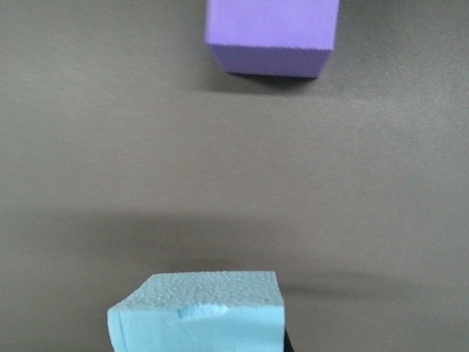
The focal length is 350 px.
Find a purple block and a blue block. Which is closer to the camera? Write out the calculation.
Purple block: pixel (271, 37), depth ≈ 17.1 cm
Blue block: pixel (198, 338), depth ≈ 11.2 cm
Depths: 11.2 < 17.1
Closer to the camera: blue block
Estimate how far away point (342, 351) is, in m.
0.249
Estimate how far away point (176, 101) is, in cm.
23.7
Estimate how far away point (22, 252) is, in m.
0.272
